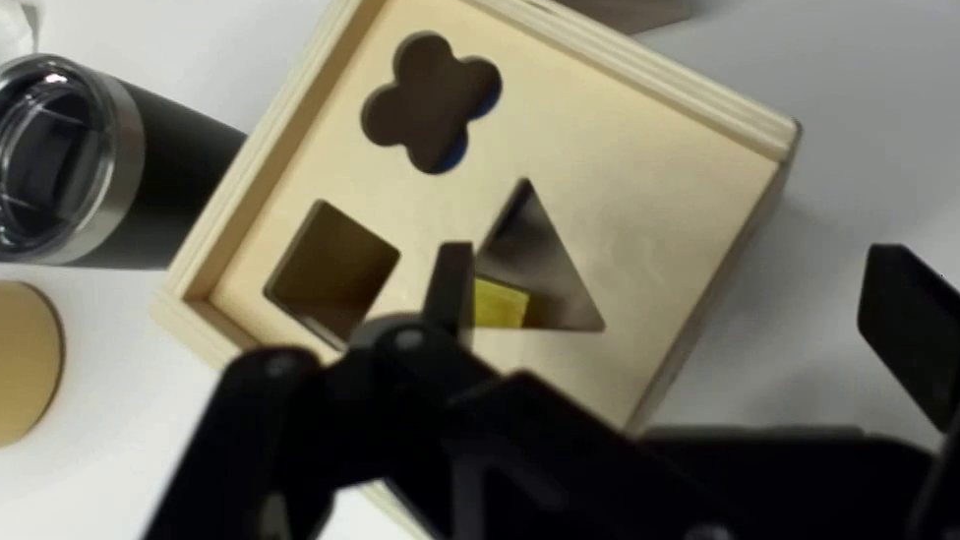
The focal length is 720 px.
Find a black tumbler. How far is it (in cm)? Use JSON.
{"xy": [179, 170], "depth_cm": 25.8}
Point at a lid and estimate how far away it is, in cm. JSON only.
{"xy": [656, 175], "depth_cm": 19.0}
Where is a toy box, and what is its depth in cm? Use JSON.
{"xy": [582, 43], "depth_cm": 19.6}
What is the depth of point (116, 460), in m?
0.374
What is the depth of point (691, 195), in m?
0.187
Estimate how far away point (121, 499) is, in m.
0.370
